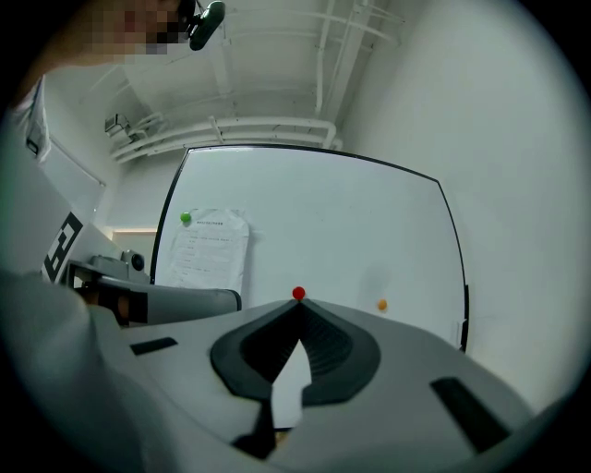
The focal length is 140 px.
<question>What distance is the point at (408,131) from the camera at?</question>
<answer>748 millimeters</answer>
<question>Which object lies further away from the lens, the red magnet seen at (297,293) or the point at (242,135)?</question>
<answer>the point at (242,135)</answer>
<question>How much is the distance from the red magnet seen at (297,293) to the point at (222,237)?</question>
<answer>221 millimeters</answer>
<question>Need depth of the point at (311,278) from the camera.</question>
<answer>324 millimeters</answer>
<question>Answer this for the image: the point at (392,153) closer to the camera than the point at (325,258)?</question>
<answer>no</answer>
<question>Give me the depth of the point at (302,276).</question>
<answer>322 millimeters</answer>
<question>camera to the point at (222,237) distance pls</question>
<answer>312 millimeters</answer>
